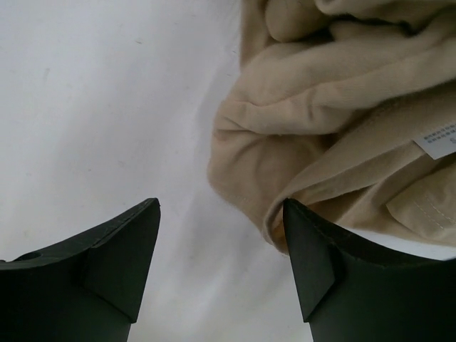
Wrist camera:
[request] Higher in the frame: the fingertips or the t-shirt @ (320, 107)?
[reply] The t-shirt @ (320, 107).
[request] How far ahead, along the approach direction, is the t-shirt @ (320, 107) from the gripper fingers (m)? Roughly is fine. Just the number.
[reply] 0.02
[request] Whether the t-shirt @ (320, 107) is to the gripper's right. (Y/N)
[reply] Y.
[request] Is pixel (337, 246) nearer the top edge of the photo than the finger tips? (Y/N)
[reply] N.
